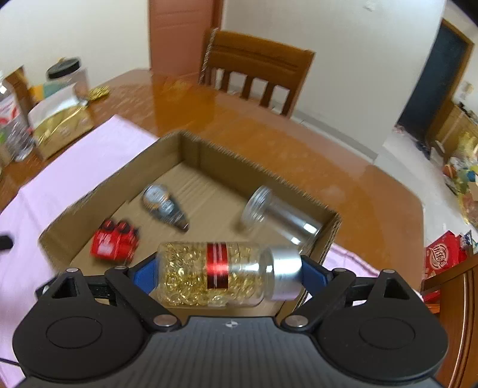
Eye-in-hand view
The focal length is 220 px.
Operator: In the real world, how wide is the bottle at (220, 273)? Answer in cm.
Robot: 3.6 cm
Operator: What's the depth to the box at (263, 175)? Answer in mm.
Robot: 276 mm from the camera.
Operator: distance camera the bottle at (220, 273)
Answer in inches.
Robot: 4.5 in.
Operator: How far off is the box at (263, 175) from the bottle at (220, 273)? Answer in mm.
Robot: Roughly 184 mm.
